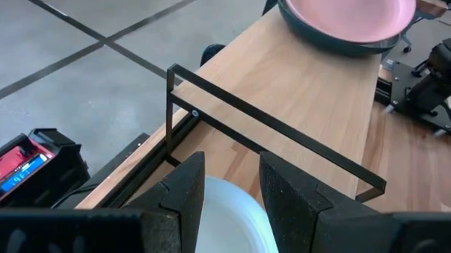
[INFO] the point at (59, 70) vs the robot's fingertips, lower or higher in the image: higher
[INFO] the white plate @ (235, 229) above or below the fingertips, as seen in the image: below
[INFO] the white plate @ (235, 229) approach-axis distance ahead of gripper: 14.7 centimeters
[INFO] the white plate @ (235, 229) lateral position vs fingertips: 1.8 centimeters to the right
